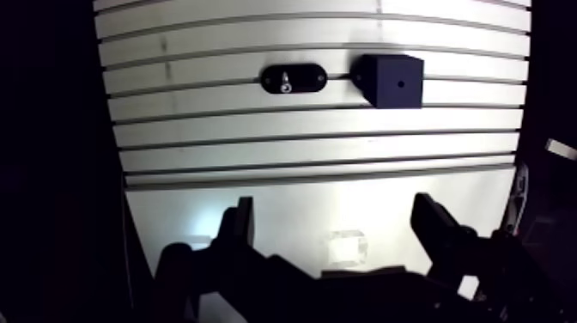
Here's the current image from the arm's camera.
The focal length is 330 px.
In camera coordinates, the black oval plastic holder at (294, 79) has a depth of 19 inches.
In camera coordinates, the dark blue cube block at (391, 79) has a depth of 17 inches.
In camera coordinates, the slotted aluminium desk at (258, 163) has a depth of 23 inches.
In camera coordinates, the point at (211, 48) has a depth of 19 inches.
